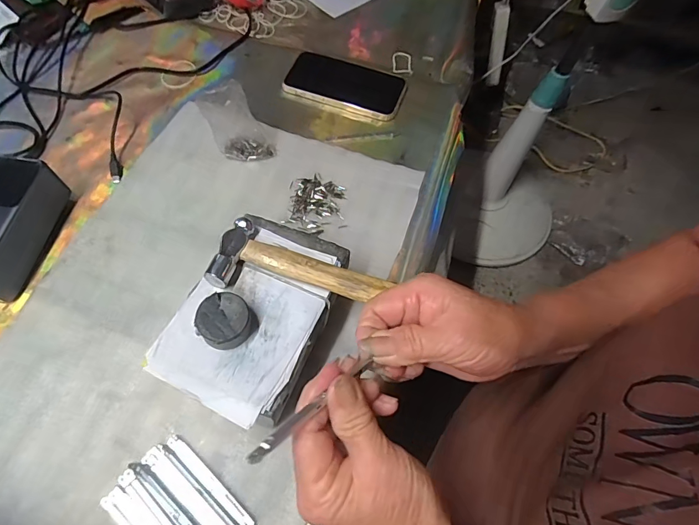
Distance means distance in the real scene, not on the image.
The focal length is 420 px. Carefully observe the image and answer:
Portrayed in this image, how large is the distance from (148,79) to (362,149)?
28.8 centimetres

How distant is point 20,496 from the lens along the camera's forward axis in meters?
0.291

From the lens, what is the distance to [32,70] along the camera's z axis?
0.495 meters

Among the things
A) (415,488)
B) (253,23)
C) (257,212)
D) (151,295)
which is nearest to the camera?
(415,488)

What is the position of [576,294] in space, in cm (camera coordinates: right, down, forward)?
(14.9, 2.1, 28.9)

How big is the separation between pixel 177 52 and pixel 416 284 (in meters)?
0.484

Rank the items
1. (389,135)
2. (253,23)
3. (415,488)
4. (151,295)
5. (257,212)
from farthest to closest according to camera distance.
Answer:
(253,23), (389,135), (257,212), (151,295), (415,488)

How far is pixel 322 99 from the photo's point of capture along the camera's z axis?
0.511 meters

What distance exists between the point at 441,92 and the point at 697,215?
84.4cm

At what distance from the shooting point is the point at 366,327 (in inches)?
10.07

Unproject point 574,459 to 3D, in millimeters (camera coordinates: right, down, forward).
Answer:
(126, 111, 246)

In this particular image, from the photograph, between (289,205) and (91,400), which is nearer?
(91,400)

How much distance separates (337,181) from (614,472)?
342mm

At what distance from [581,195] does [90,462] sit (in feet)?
3.839

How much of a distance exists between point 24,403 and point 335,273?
27.5 cm

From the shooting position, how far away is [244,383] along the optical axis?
0.946ft

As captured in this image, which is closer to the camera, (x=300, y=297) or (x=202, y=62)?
(x=300, y=297)

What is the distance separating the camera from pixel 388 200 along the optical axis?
45.5 cm

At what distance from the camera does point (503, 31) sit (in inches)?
38.82

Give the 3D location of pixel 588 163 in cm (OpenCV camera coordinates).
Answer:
(65.2, -27.1, 120.1)

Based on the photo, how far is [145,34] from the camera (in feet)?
1.800

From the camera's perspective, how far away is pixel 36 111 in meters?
0.462

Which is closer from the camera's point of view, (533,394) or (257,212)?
(533,394)
